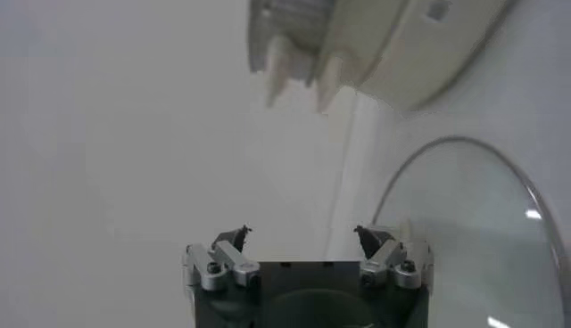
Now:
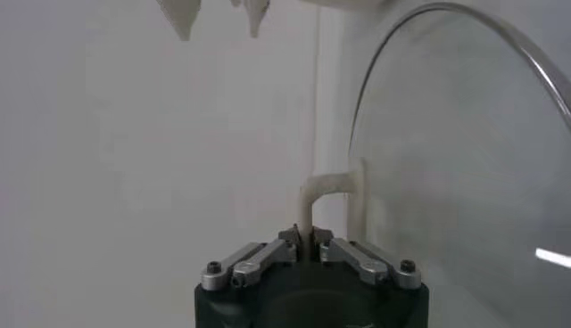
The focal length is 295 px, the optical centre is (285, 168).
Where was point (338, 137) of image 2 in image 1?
[355, 191]
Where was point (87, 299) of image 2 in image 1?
[112, 300]
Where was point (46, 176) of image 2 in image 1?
[103, 185]
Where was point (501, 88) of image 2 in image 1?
[476, 179]
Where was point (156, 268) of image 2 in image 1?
[177, 282]
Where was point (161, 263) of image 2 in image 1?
[182, 278]
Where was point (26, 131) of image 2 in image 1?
[96, 146]
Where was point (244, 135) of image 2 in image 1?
[273, 176]
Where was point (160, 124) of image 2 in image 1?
[204, 156]
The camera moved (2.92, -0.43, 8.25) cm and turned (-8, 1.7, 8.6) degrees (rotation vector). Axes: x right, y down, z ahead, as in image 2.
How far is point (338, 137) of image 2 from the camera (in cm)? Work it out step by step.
In image 1: (355, 191)
Lens distortion: small
Without the rotation = (355, 191) rotated by (8, -1.7, -8.6) degrees = (345, 140)
Shift in x = 345 − 338 = 7 px, too small to triangulate
Depth ≈ 46.0 cm
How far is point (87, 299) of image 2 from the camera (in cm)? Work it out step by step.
In image 1: (112, 300)
Lens distortion: small
Without the rotation = (112, 300) rotated by (8, -1.7, -8.6) degrees = (128, 279)
Shift in x = 128 − 87 = 41 px
Pixels from centre = 128 − 285 = -157 px
Depth = (focal length × move right − pixels from centre × move ahead) / shift = (295 × 2.92 − (-157) × 8.25) / 41 = (861.4 − (-1295.25)) / 41 = 2156.65 / 41 = 52.6 cm
